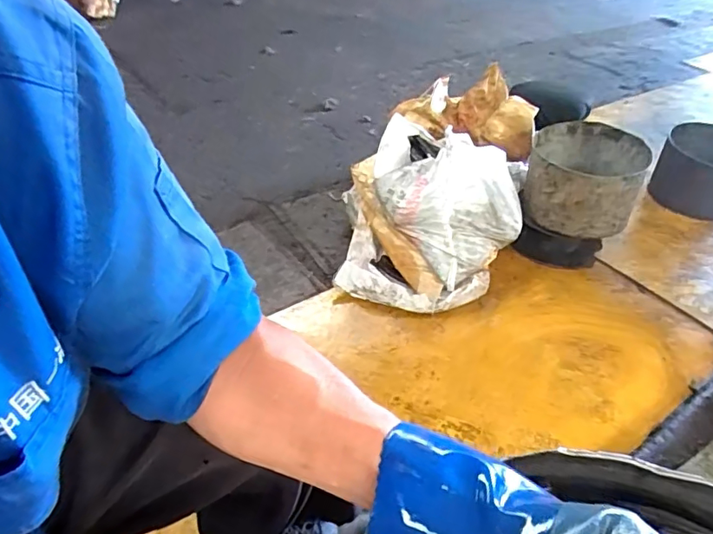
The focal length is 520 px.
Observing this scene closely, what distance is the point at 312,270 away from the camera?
1.33 metres

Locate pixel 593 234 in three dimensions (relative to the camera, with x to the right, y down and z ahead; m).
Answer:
(0.590, -0.081, 1.301)

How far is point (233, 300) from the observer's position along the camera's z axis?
14.59 inches

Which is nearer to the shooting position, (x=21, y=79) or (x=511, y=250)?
(x=21, y=79)

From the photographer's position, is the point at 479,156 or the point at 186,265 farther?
the point at 479,156

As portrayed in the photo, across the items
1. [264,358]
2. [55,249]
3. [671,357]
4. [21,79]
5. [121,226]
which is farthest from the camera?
[671,357]

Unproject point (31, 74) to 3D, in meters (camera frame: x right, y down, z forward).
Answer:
(-0.141, -0.083, 0.227)

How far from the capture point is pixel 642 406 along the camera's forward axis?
3.485 ft

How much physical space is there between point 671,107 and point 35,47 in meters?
2.38

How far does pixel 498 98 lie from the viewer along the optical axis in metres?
1.40

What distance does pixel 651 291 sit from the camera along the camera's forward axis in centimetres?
131.3

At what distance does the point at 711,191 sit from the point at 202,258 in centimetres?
160.6

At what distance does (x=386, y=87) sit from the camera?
214.9 cm

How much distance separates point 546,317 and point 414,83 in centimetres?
127.4

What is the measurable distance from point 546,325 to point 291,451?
1.00 metres

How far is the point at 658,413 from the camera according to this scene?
1047 mm

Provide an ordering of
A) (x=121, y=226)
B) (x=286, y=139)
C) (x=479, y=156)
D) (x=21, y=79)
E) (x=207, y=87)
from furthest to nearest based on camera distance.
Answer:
1. (x=207, y=87)
2. (x=286, y=139)
3. (x=479, y=156)
4. (x=121, y=226)
5. (x=21, y=79)

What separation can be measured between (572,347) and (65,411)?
43.66 inches

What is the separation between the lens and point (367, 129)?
1.85 m

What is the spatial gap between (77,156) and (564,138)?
1.37 meters

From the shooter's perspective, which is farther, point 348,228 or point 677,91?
point 677,91

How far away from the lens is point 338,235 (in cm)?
143.6

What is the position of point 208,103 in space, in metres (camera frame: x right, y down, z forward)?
(-0.551, -0.609, 1.947)
